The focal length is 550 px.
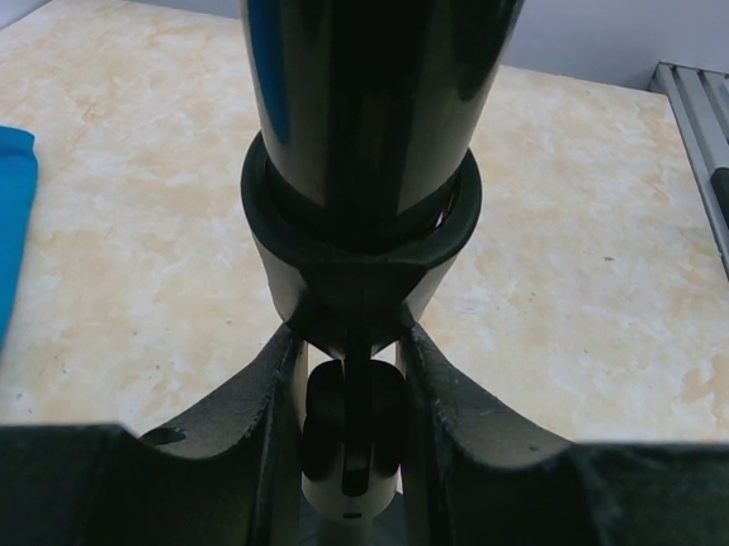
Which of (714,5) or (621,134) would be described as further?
(714,5)

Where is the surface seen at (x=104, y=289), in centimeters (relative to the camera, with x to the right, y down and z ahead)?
(-16.4, 1.0, 34.1)

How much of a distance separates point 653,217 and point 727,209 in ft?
0.20

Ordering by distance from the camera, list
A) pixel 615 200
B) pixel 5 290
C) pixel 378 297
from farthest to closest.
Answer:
pixel 615 200 → pixel 5 290 → pixel 378 297

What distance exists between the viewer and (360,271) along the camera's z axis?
8.4cm

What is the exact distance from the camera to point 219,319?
1.093ft

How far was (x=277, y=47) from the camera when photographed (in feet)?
0.19

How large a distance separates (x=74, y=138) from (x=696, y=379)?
488mm

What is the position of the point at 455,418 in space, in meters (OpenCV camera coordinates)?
(0.014, 0.023, 0.086)

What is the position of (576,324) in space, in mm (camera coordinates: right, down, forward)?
(136, 33, 355)

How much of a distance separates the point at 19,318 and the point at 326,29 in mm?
338

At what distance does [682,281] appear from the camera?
0.39m

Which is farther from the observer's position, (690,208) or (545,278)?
(690,208)

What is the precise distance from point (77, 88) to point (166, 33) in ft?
0.45

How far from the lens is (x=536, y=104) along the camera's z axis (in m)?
0.55

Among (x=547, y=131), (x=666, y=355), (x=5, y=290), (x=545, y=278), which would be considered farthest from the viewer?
(x=547, y=131)

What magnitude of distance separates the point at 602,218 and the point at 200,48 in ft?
1.42

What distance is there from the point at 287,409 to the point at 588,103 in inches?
22.04

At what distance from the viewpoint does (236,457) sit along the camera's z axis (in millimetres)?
62

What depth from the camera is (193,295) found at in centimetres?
34.4

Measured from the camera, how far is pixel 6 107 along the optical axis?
47.0 cm

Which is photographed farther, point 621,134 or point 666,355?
point 621,134

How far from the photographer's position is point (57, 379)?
295 mm
